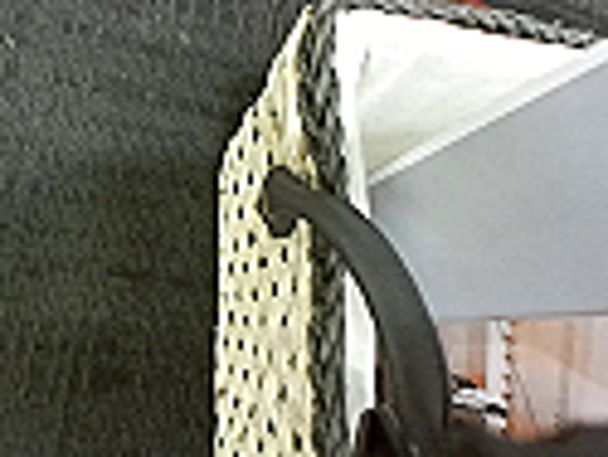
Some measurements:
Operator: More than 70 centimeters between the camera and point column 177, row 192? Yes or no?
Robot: No.
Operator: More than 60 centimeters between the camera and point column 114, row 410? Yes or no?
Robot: No.
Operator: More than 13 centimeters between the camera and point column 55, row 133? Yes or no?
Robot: Yes.
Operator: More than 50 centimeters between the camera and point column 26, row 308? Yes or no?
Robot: No.
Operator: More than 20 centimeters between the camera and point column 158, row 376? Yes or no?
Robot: Yes.
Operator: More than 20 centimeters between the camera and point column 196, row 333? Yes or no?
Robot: Yes.
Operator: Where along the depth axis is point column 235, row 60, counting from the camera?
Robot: 33.0 centimeters.
